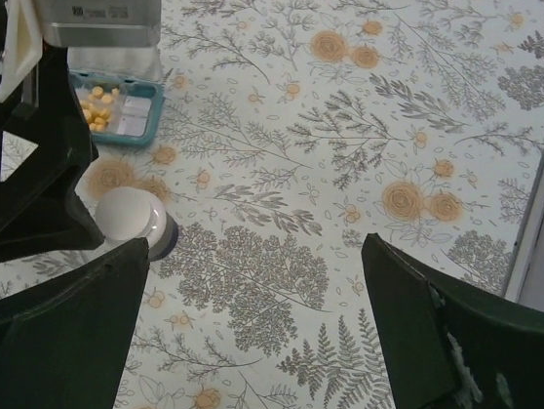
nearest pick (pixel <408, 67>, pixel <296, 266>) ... Pixel <296, 266>
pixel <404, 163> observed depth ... 0.380 m
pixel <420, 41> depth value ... 0.418 m
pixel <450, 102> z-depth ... 0.401 m
